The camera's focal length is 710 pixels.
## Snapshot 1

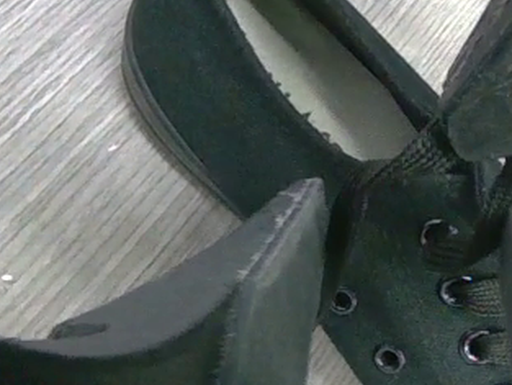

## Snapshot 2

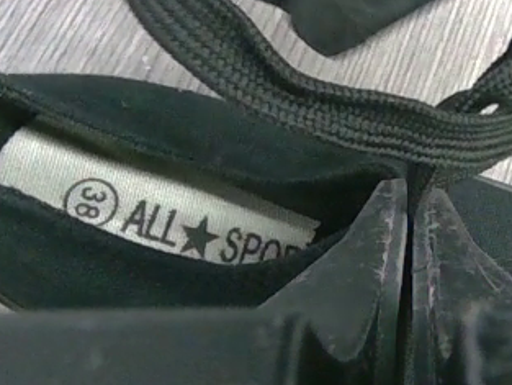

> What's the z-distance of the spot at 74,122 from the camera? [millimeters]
172 mm.
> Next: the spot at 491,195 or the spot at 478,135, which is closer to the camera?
The spot at 478,135.
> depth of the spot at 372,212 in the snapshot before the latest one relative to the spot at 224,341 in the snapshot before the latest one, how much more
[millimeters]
94 mm.
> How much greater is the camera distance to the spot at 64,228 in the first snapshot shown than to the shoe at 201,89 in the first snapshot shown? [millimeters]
38 mm.
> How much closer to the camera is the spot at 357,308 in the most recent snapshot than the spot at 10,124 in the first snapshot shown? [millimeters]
138 mm.
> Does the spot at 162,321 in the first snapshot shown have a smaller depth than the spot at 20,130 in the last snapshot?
Yes.
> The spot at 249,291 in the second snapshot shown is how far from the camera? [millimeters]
173 mm.
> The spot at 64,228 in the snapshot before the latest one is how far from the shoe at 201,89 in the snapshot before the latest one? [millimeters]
65 mm.
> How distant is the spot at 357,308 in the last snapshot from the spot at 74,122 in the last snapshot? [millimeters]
106 mm.
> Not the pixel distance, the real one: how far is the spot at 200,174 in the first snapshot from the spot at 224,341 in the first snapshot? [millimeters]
127 mm.
